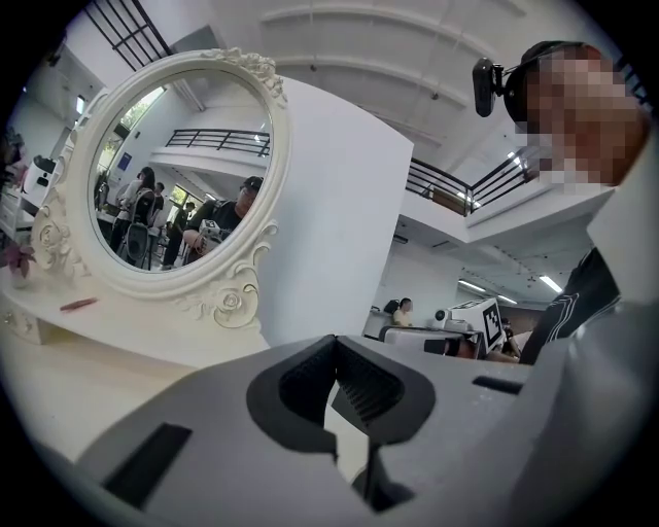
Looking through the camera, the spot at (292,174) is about 73 cm away.
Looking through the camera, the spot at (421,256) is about 356 cm away.
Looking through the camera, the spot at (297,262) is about 69 cm away.
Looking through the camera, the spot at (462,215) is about 248 cm away.
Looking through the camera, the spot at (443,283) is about 347 cm away.
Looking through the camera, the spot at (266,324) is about 66 cm away.
